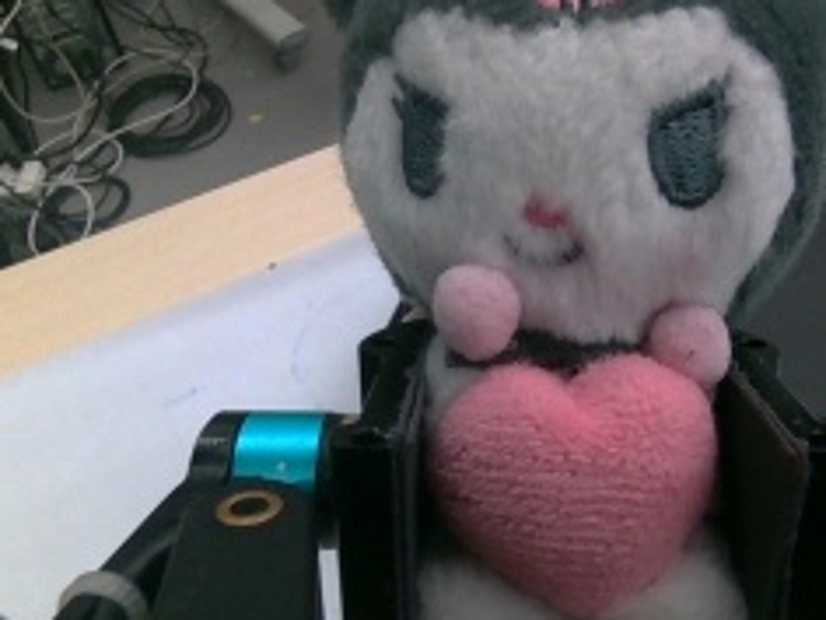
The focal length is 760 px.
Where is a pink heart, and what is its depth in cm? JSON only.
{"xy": [572, 460], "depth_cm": 7.0}
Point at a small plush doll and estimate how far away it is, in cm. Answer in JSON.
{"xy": [593, 64], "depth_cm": 6.0}
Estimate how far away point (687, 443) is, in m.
0.073
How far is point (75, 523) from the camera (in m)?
0.272
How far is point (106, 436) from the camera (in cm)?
29.3
